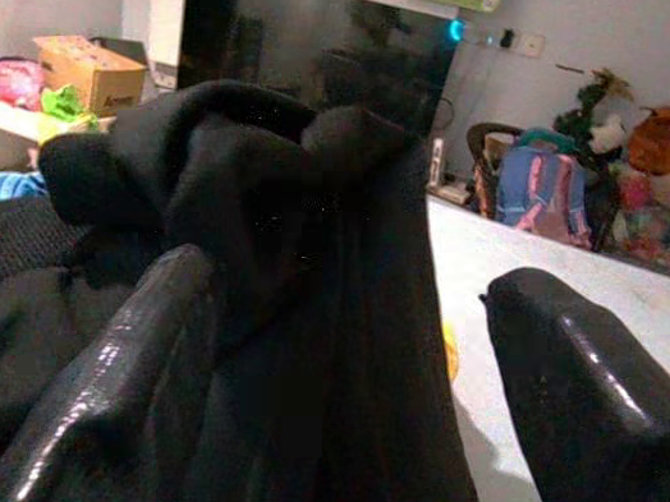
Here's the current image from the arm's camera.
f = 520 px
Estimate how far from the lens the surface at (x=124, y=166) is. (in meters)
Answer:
~0.136m.
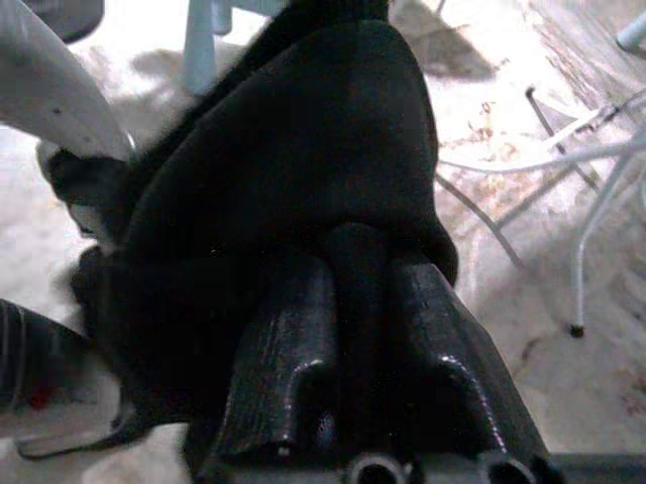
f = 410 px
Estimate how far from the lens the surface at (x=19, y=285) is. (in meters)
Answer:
~0.731m.
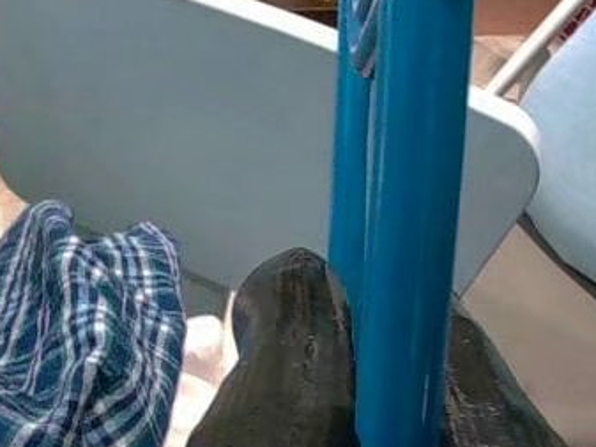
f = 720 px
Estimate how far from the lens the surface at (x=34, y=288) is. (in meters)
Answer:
~0.262m.
